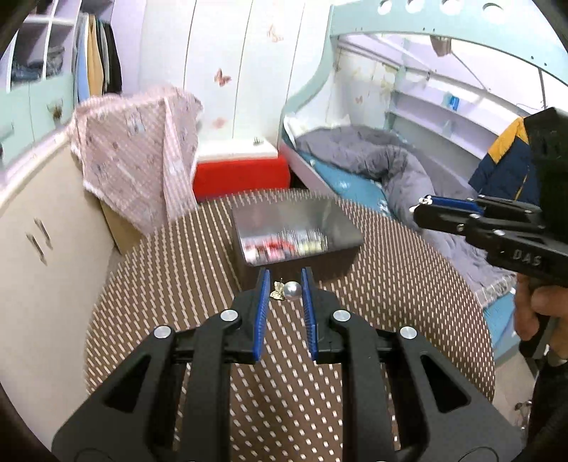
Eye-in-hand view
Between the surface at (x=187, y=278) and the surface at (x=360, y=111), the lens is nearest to the surface at (x=187, y=278).
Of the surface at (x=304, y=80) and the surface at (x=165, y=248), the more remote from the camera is the surface at (x=304, y=80).
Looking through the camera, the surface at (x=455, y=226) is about 11 cm away.
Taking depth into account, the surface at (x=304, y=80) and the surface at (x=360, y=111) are 64 cm apart.
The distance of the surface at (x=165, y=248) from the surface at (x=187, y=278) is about 6 cm.
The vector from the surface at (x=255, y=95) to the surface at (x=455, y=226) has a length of 166 cm.
